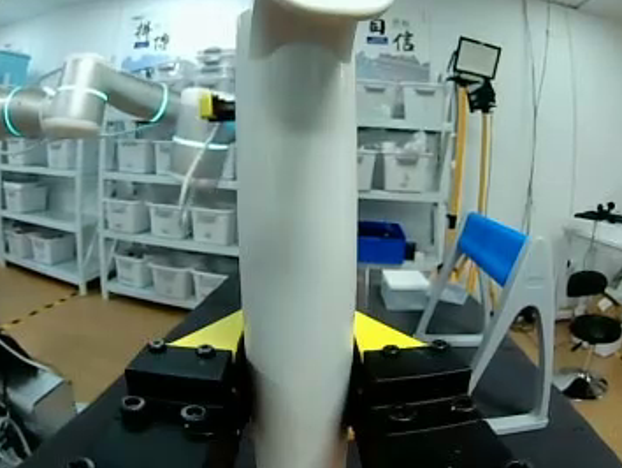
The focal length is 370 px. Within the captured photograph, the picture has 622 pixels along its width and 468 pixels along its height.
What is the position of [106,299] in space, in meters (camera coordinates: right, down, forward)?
(-1.524, 0.546, 2.471)

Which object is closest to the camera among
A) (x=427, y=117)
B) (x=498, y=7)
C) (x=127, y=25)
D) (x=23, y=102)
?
(x=23, y=102)

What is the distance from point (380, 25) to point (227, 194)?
5.698ft

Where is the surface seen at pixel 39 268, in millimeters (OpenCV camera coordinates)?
(-2292, 386, 2544)

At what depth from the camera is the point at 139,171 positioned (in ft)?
7.73

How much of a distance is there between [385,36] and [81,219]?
2.67 meters

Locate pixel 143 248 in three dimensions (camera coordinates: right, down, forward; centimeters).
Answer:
(-131.9, 14.9, 272.9)

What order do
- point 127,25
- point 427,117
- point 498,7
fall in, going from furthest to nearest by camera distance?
point 127,25 > point 498,7 > point 427,117

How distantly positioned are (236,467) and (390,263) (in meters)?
1.85

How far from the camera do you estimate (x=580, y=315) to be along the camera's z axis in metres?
1.62

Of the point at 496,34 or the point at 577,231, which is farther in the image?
the point at 496,34

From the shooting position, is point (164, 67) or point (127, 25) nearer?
point (164, 67)

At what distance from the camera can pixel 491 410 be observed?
0.46m

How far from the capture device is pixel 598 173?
2430 millimetres

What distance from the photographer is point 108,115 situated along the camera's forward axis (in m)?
2.29

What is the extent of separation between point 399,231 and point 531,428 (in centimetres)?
209.8

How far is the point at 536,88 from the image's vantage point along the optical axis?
2.38 m

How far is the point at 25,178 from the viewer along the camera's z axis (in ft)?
9.29

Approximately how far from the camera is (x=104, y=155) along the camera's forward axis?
2331 millimetres

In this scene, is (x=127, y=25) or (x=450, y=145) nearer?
(x=450, y=145)

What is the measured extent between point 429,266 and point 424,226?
56.5 cm

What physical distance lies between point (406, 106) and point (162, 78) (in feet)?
5.22

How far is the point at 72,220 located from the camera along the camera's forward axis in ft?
8.83
